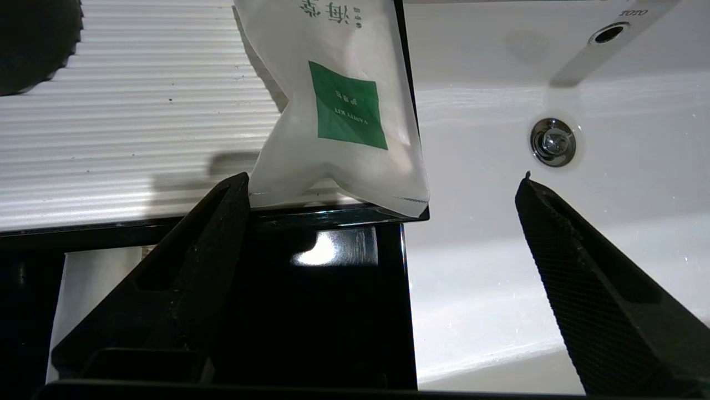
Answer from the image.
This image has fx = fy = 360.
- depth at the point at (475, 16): 27.1cm
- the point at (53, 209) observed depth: 12.4cm
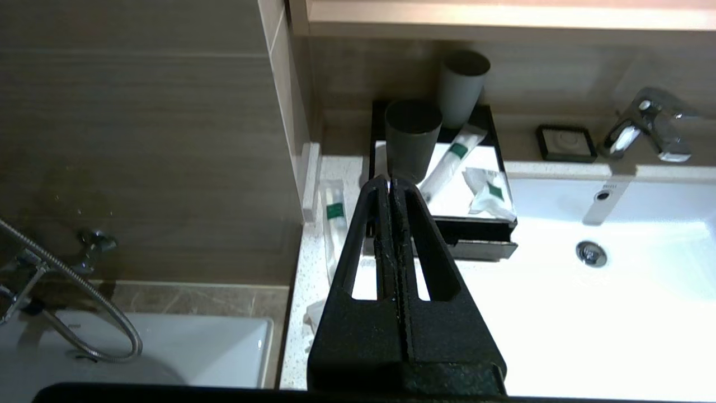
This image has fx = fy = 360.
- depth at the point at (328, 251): 55.3cm
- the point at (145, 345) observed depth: 70.1cm
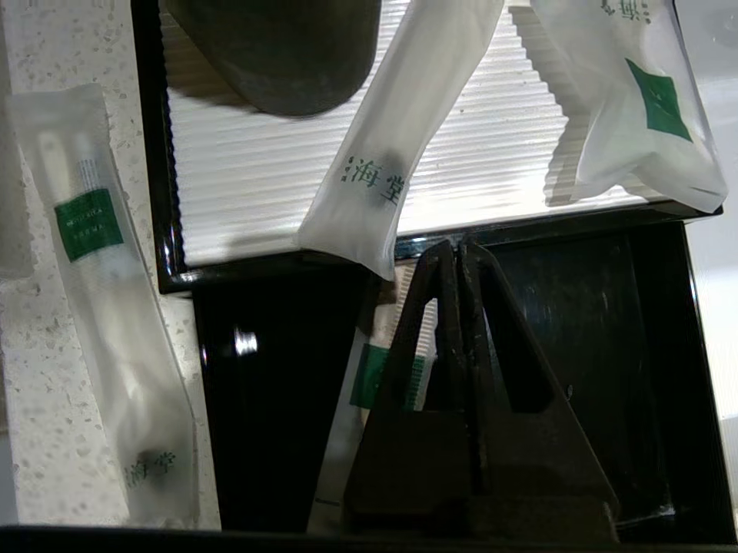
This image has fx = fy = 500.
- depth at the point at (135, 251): 24.4cm
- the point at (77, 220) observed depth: 24.3cm
